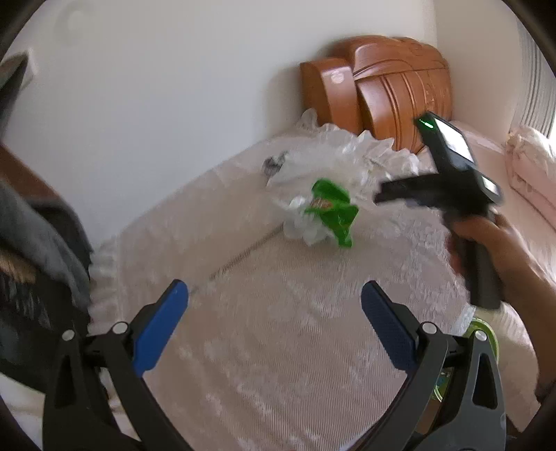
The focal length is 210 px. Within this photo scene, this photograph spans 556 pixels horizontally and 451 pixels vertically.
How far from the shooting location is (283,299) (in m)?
0.269

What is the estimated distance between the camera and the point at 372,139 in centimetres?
45.2

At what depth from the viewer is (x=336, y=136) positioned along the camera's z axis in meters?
0.485

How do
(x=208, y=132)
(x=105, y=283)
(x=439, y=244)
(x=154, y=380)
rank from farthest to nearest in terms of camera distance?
(x=208, y=132), (x=105, y=283), (x=439, y=244), (x=154, y=380)

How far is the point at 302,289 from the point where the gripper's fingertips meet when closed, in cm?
15.4

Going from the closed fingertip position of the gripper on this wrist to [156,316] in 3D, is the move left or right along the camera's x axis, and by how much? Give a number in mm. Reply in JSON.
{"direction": "left", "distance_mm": 49}

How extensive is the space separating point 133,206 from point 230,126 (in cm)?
31.9

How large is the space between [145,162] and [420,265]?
1.890 ft

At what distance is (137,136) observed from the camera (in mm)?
377

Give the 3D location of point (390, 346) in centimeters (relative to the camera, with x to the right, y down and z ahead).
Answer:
(5.0, 5.1, 7.1)

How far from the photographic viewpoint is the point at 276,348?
228mm

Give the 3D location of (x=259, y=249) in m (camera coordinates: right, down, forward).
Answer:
(-0.023, 0.036, 0.327)

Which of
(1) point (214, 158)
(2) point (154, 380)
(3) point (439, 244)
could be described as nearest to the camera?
(2) point (154, 380)

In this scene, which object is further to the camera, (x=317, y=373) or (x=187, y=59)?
(x=187, y=59)

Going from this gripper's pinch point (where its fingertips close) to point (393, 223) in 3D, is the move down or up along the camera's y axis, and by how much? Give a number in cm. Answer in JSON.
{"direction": "up", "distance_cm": 3.9}

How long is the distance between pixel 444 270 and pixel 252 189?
0.376 m

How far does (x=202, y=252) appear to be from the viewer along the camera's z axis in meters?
0.347

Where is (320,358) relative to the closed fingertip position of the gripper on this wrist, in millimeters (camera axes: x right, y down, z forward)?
(54, 119, 79)

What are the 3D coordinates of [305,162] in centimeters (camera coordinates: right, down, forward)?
(6.9, -14.0, 44.9)

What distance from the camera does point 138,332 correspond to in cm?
6.2

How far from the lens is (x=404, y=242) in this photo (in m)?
0.279

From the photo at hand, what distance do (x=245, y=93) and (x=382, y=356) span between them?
593 millimetres

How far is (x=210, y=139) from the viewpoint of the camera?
0.485 metres

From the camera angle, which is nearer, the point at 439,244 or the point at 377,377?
the point at 377,377

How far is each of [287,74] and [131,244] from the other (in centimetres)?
59.3

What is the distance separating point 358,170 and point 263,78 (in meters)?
0.344
